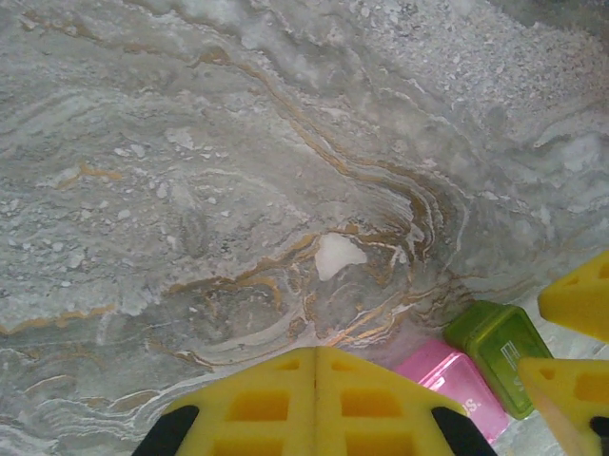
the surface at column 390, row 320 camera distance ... 6.3 in.
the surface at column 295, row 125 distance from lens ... 5.9 in.
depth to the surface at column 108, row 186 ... 5.3 in.
